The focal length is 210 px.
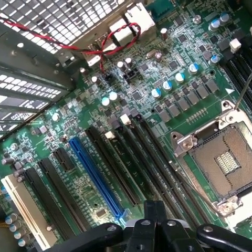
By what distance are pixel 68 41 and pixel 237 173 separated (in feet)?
0.631

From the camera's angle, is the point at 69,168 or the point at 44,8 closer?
the point at 44,8

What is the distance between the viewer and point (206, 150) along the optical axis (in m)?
0.194

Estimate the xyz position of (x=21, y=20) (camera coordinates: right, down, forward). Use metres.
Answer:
(-0.064, -0.065, 0.131)

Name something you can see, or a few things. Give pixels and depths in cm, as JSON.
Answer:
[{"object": "open silver processor socket", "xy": [229, 160], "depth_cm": 19.2}]

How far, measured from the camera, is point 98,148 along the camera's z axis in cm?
20.4

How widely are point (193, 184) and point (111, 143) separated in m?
0.090

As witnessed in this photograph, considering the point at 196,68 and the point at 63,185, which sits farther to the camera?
the point at 63,185

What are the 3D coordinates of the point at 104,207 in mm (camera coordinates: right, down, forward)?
(-23, 85, 216)

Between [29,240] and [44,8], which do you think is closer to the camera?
[44,8]

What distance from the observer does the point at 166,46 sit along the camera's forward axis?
201 mm

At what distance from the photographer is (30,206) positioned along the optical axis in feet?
0.719

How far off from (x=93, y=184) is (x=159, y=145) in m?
0.081

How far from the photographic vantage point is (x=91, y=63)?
0.651 feet

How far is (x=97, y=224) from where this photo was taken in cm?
21.7

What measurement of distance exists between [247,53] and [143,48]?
97 mm

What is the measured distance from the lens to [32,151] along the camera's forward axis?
229mm

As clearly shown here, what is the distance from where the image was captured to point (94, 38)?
0.193 m
